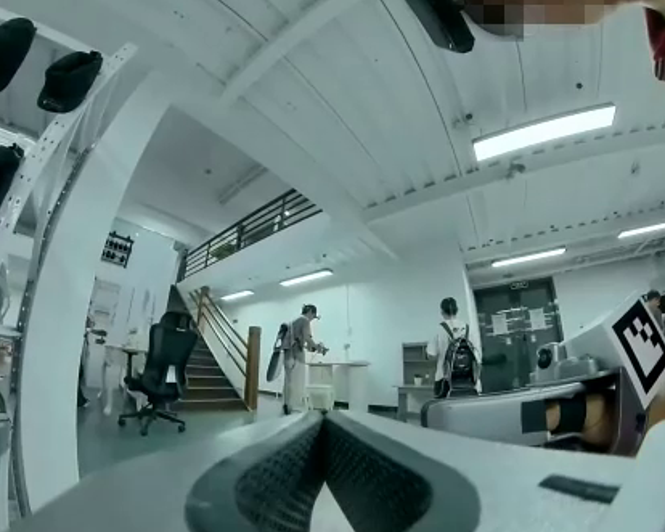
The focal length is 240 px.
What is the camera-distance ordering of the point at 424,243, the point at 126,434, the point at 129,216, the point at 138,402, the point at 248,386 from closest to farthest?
the point at 126,434, the point at 138,402, the point at 248,386, the point at 424,243, the point at 129,216

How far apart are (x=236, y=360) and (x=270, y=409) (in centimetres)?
99.2

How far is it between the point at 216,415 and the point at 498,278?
5.946 meters

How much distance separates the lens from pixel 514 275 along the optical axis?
4703 mm

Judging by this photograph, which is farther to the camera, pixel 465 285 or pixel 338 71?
pixel 465 285

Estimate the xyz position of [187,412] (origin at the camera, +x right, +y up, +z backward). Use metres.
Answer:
(-1.797, -1.787, -2.380)

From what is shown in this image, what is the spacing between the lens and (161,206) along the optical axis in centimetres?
563.7

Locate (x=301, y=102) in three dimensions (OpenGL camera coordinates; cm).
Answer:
(-22.9, 129.9, -174.6)

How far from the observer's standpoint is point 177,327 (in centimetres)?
194.5

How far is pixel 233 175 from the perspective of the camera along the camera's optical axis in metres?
5.990

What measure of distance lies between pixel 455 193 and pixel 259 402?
4114 millimetres

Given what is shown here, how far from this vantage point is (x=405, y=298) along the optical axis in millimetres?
3706

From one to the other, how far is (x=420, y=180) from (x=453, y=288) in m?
1.726

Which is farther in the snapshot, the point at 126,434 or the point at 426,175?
the point at 426,175

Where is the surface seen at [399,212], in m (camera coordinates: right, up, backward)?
(0.775, 0.624, -2.797)

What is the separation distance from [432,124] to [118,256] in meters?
7.256

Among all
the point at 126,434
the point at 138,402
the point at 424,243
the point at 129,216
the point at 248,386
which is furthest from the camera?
the point at 129,216

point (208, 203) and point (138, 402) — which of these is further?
point (208, 203)

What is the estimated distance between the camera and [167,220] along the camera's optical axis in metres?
6.031

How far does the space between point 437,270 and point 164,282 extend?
387.6 cm

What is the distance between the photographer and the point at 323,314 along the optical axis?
168.42 inches

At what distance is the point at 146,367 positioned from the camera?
5.659ft

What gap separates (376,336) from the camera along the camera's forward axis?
12.091 ft
